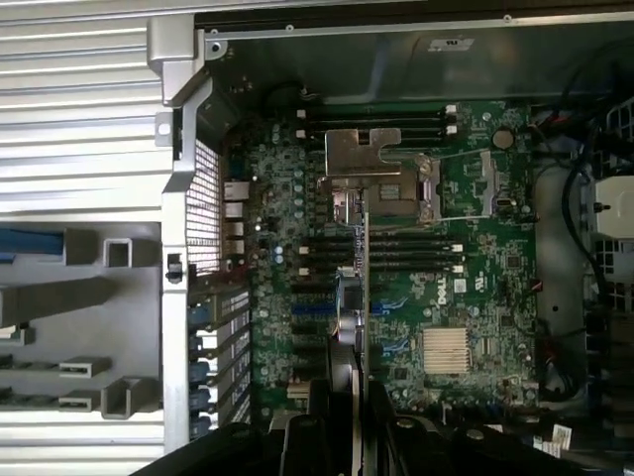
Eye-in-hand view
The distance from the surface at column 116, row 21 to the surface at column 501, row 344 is 54.2 cm.
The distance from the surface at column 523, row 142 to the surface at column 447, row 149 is 7.6 cm.
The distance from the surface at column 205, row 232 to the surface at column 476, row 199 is 26.2 cm.
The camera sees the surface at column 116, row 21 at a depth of 43.7 cm.
